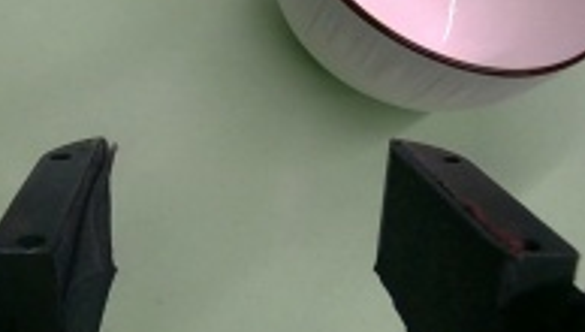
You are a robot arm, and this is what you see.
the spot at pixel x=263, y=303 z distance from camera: 8 inches
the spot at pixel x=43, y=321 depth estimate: 3 inches
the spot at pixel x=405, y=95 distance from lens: 8 inches
